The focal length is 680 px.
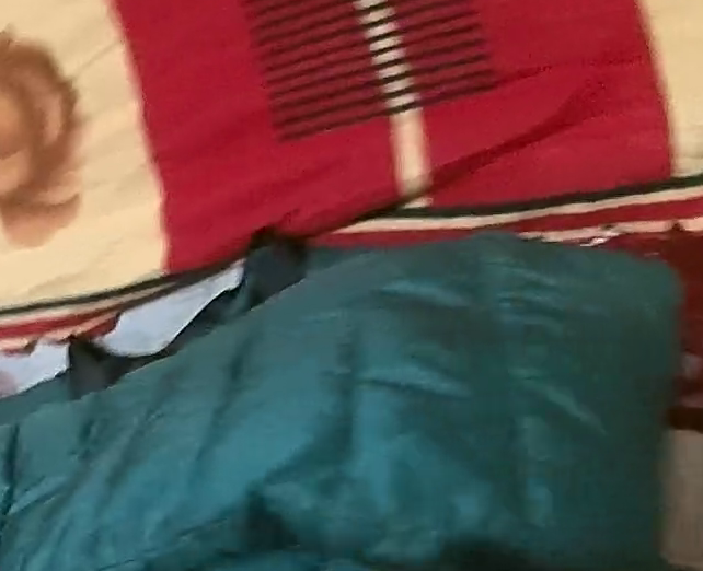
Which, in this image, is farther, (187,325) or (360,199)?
(187,325)

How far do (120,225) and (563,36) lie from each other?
10.48 inches

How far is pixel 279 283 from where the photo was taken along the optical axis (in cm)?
34.9

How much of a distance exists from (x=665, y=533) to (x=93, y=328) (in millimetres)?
343

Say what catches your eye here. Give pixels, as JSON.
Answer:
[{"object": "jacket", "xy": [435, 405]}]

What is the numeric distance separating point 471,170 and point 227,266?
14.4 cm

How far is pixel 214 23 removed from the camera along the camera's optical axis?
0.347m

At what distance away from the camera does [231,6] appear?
0.343 m

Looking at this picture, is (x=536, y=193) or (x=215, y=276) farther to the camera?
(x=215, y=276)

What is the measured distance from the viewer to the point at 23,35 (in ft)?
1.186

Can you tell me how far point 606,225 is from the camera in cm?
32.9

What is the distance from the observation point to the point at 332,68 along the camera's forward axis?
1.117ft

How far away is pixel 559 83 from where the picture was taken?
1.040 feet

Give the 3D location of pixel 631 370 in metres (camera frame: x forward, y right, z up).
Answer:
(0.223, 0.100, -0.025)

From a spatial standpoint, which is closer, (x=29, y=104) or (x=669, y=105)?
(x=669, y=105)

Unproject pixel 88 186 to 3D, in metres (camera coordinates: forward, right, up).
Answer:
(0.379, -0.152, 0.063)

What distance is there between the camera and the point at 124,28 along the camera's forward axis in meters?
0.354

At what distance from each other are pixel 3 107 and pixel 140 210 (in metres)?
0.120
